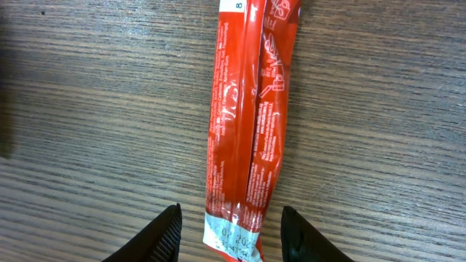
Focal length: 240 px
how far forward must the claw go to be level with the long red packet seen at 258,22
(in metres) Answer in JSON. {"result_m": 0.009}
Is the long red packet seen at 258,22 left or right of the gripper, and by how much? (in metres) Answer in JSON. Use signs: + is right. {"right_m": 0.009}
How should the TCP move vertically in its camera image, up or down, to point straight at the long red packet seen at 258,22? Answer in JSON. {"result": "up"}
